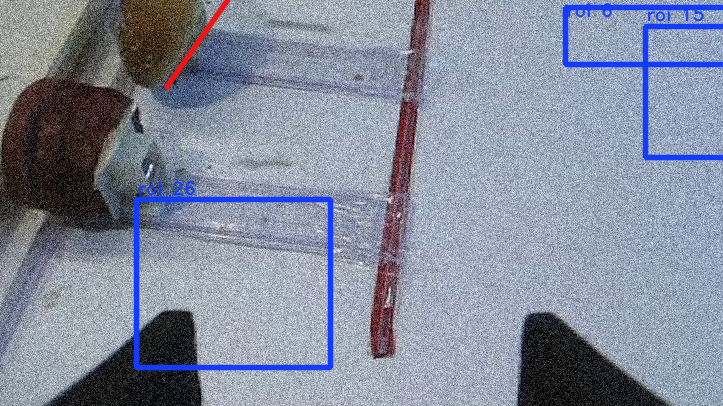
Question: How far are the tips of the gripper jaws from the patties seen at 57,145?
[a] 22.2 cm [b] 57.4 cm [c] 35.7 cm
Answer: a

